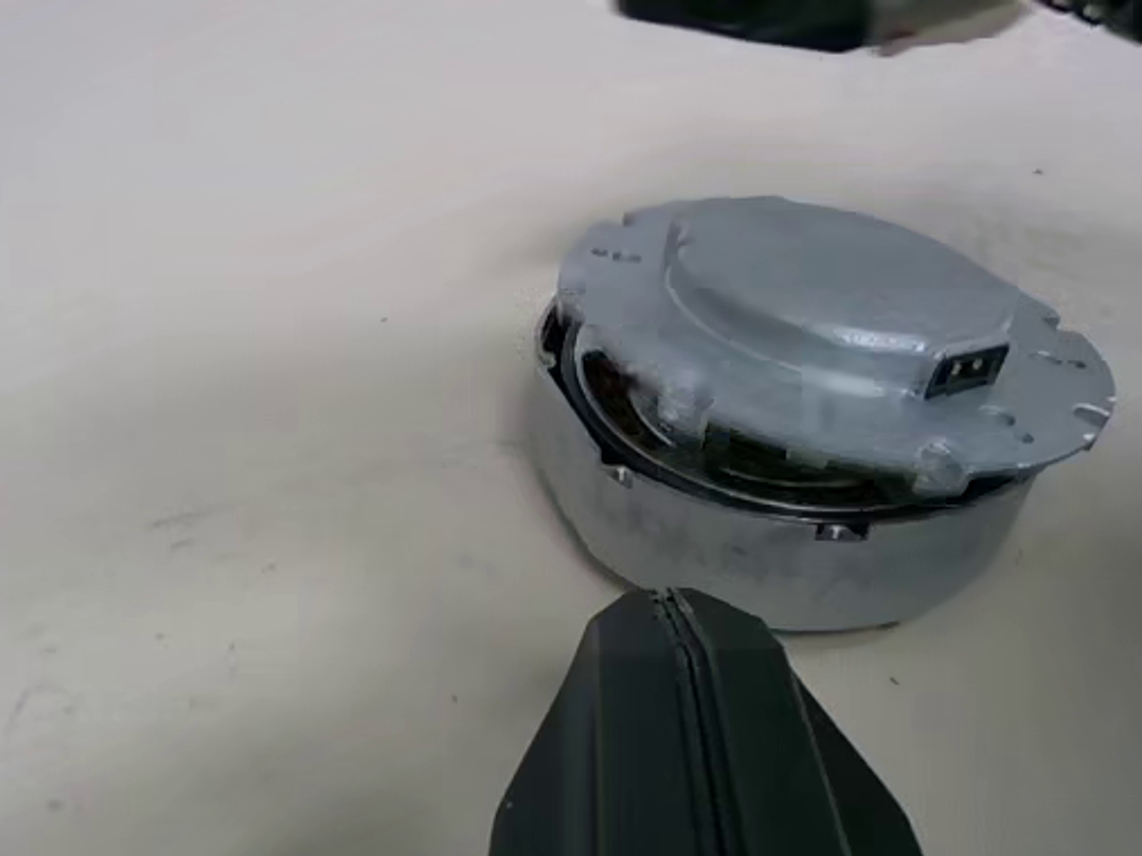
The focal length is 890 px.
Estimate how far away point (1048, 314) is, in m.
0.147
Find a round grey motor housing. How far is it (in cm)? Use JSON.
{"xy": [798, 411], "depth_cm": 12.4}
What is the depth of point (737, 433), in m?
0.123
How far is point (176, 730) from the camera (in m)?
0.119
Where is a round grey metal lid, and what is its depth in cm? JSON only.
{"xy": [834, 336], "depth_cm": 12.5}
